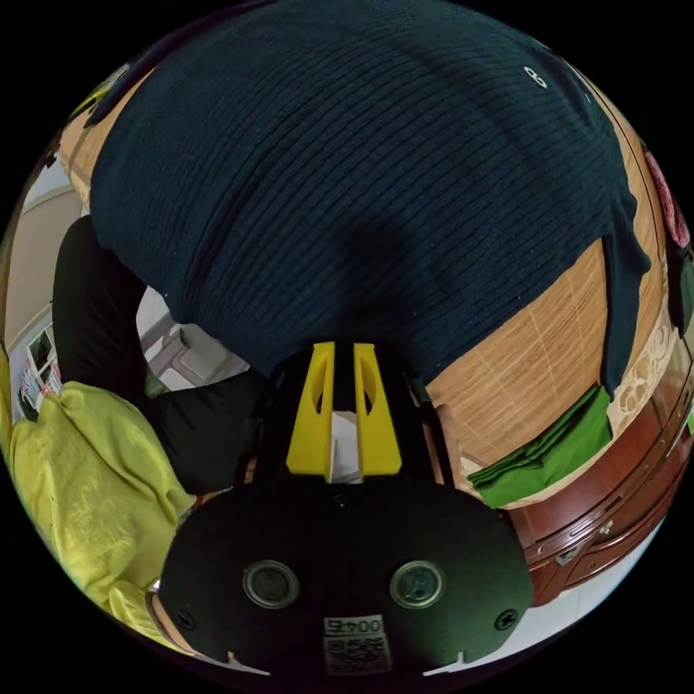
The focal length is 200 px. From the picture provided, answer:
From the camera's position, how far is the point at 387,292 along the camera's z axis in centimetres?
15.3

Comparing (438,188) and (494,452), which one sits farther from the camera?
(494,452)

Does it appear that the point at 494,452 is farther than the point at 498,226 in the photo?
Yes

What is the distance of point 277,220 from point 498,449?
0.482 metres

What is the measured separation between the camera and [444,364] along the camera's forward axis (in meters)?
0.187

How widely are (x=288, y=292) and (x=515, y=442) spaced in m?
0.460

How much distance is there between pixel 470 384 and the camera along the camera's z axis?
8.60 inches

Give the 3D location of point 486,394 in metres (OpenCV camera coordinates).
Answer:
(0.189, 0.060, 0.229)

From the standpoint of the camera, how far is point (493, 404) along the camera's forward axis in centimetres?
24.2

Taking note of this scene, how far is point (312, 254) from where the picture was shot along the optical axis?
0.451 ft

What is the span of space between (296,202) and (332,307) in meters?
0.086

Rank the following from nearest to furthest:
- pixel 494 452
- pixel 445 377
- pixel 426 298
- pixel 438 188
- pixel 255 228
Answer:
pixel 438 188 → pixel 255 228 → pixel 426 298 → pixel 445 377 → pixel 494 452

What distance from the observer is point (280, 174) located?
100 mm

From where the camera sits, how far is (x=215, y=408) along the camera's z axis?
0.322 meters

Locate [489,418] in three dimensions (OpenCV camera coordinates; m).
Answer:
(0.229, 0.108, 0.262)

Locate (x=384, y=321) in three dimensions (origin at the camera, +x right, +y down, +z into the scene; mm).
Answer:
(32, -24, 167)

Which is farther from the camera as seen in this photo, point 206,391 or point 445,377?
point 206,391

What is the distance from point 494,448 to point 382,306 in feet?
1.210

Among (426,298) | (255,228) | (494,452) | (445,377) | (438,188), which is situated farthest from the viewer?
(494,452)

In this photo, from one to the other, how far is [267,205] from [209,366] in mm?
886

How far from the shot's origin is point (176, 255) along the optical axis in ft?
0.428

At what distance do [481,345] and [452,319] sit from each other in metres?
0.059

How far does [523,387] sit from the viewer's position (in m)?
0.220
